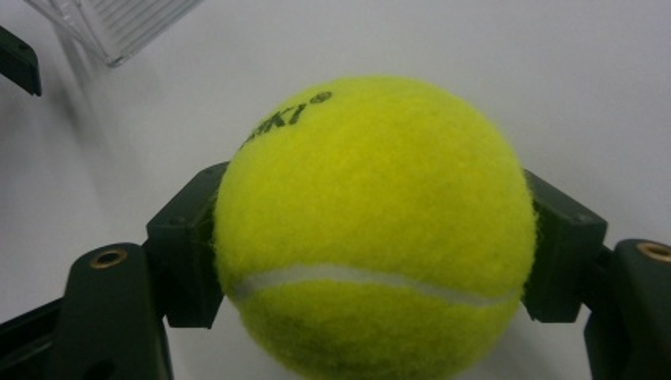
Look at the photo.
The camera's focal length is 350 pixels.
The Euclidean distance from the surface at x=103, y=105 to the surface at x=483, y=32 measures 22.5cm.
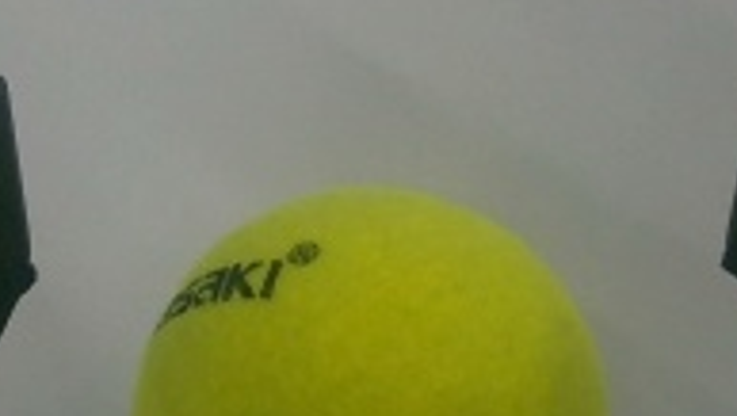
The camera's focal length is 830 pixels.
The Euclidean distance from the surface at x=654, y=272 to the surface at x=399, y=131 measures 5.7cm.
